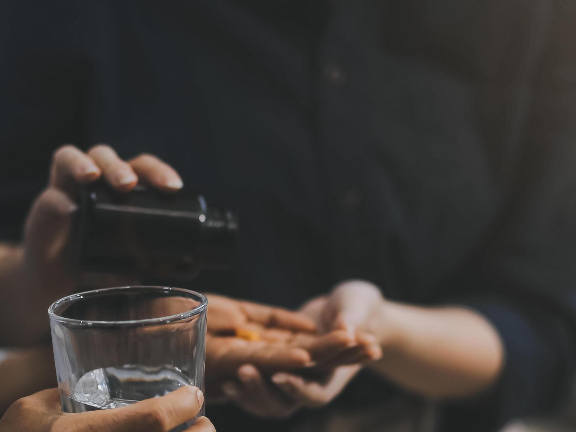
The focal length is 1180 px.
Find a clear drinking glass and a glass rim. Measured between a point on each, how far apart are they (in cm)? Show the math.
Clear drinking glass: at (127, 345), depth ~ 59.8 cm
Glass rim: at (128, 322), depth ~ 58.8 cm
Offset in the image plane ~ 1.1 cm
Depth offset = 59.8 - 58.8 = 1.0 cm
Straight-line distance = sqrt(offset in the image plane**2 + depth offset**2) = sqrt(1.1**2 + 1.0**2) = 1.5 cm
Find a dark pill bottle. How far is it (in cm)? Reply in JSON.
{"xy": [151, 233], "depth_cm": 70.2}
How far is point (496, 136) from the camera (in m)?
1.052
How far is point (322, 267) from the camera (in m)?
1.012
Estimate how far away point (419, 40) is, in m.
1.001
